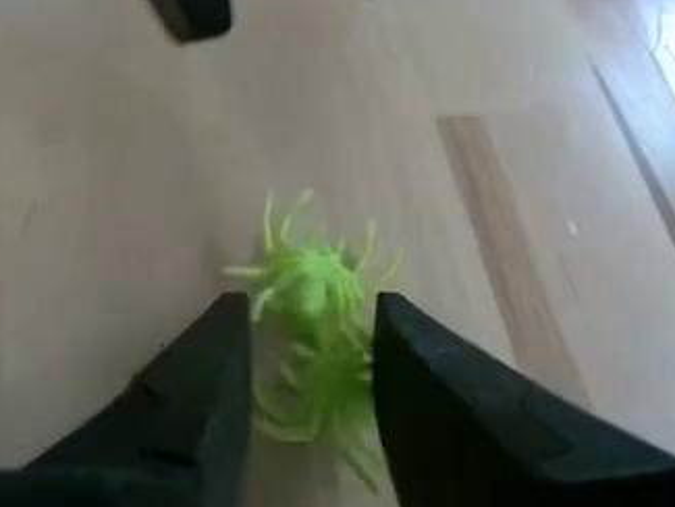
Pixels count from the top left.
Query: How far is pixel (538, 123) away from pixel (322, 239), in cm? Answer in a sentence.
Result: A string stretched from pixel (538, 123) to pixel (322, 239) would measure 5.8 cm.
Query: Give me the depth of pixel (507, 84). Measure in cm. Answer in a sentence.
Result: In camera coordinates, pixel (507, 84) has a depth of 15.2 cm.
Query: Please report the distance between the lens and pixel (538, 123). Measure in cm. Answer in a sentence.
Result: The range from the camera to pixel (538, 123) is 15.0 cm.
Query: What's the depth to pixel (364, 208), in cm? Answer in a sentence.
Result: Pixel (364, 208) has a depth from the camera of 12.9 cm.
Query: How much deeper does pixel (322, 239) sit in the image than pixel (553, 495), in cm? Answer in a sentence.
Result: The extra depth of pixel (322, 239) over pixel (553, 495) is 6.6 cm.
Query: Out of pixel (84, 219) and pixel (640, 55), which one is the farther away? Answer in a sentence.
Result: In terms of distance to the camera, between pixel (84, 219) and pixel (640, 55) the larger belongs to pixel (640, 55).
